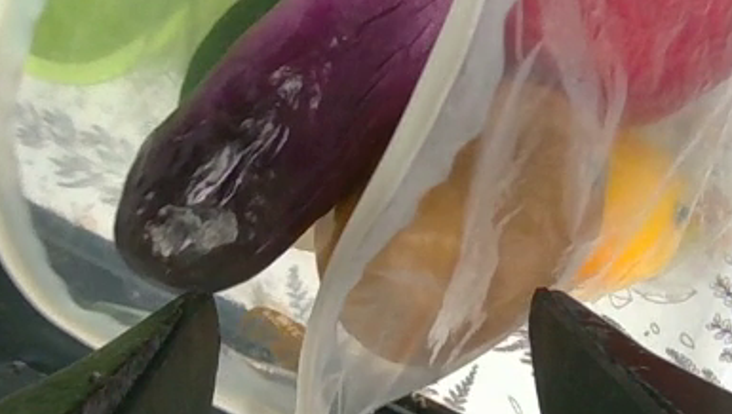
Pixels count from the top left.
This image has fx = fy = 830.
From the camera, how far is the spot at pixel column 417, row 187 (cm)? 15.0
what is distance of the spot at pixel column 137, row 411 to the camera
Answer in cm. 9.8
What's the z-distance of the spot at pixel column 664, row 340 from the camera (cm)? 33.3
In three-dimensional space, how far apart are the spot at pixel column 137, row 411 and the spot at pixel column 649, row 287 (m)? 0.276
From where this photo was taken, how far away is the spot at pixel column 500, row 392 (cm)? 35.4
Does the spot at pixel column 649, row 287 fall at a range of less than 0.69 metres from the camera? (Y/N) Y.
